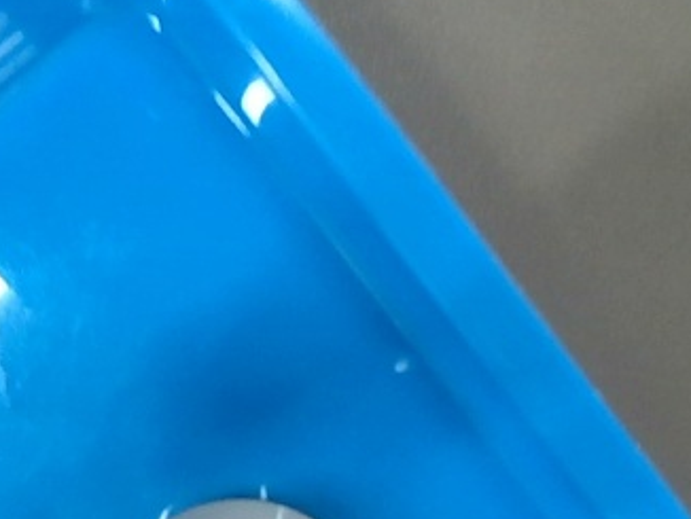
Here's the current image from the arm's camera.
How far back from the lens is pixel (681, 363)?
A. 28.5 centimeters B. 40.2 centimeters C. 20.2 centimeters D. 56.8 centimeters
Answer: C
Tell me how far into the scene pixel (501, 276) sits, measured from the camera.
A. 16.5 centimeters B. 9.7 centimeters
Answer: A
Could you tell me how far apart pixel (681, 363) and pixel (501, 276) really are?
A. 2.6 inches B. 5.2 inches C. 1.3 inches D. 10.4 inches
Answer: A
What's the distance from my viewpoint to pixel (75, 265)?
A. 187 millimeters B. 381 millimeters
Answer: A
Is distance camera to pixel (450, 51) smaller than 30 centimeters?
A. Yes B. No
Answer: A
